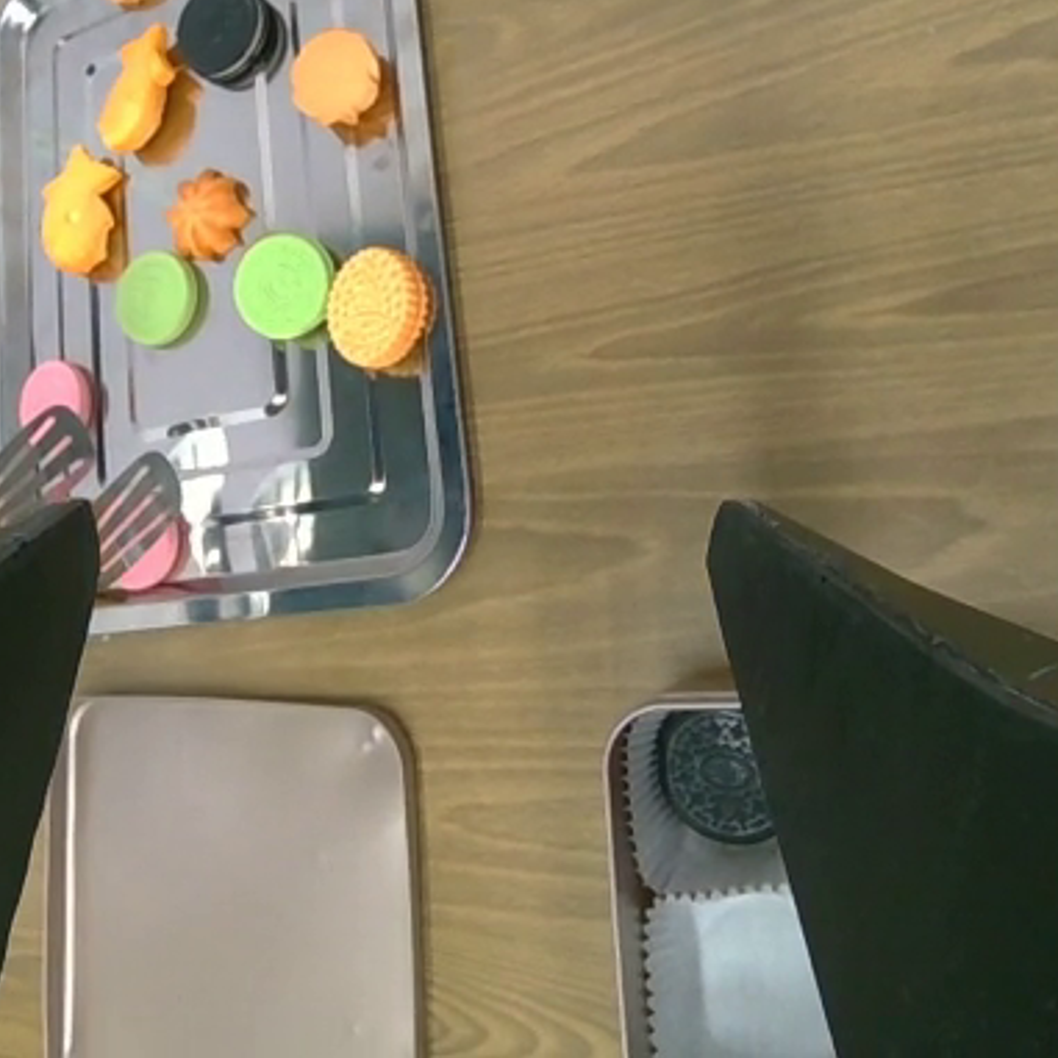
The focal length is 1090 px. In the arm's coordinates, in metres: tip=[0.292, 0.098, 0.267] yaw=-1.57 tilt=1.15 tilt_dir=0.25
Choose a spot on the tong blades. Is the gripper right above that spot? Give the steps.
Tong blades: at (31, 473)
Going straight down, the gripper lands at: (771, 578)
Gap right in the image ≈ -0.346 m
Gap up in the image ≈ 0.059 m
Image right, in the arm's axes = (cos(yaw), sin(yaw)) = (cos(-1.57), sin(-1.57)) = (0.001, -1.000)
Image up, in the arm's axes = (-sin(yaw), cos(yaw)) = (1.000, 0.001)
Move = gap right · image right + gap up · image up = -0.346 · (0.001, -1.000) + 0.059 · (1.000, 0.001) = (0.059, 0.346) m
New position = tip + move = (0.292, 0.098) + (0.059, 0.346) = (0.351, 0.444) m
Distance to move = √(0.059² + 0.346²) = 0.351 m
Lined up (within 0.02 m)? 0.351 ≥ 0.02, so no
